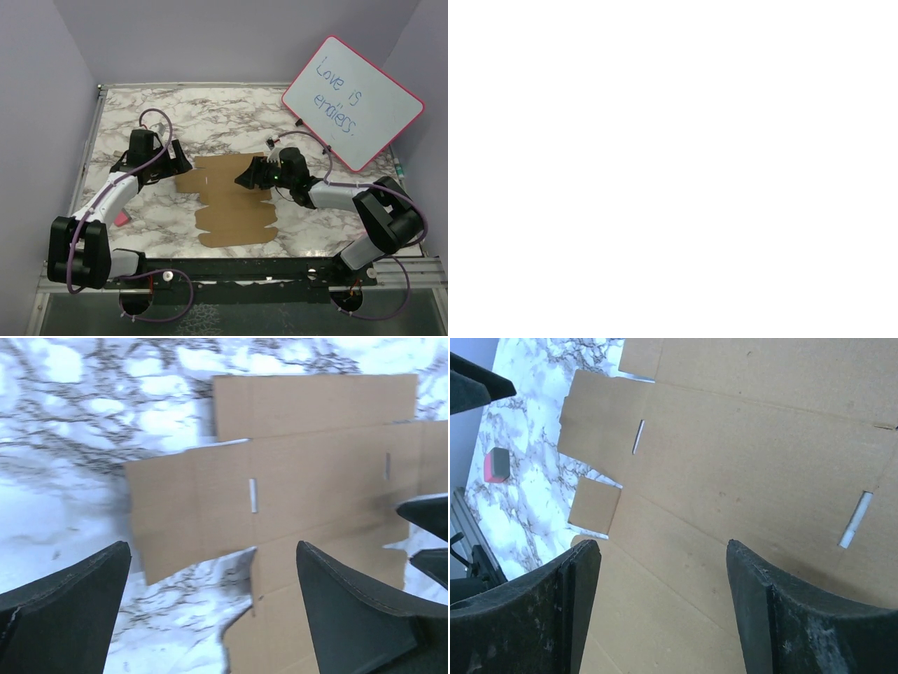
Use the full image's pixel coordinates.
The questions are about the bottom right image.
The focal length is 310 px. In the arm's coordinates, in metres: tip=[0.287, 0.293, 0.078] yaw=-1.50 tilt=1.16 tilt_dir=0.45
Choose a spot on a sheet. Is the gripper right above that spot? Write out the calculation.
Sheet: pixel (765, 443)
Where the gripper would land: (729, 547)
Error right in the image ≈ 0.030 m
Error up in the image ≈ 0.062 m
Image right, in the arm's axes = (cos(yaw), sin(yaw)) = (cos(-1.50), sin(-1.50)) = (0.071, -0.997)
Image up, in the arm's axes = (-sin(yaw), cos(yaw)) = (0.997, 0.071)
Move = error right * image right + error up * image up = 0.030 * (0.071, -0.997) + 0.062 * (0.997, 0.071) = (0.064, -0.026) m
Goal = tip + move = (0.287, 0.293) + (0.064, -0.026) = (0.351, 0.267) m
Distance to move = sqrt(0.064^2 + (-0.026)^2) = 0.069 m
Lined up (within 0.02 m)? 0.069 >= 0.02, so no
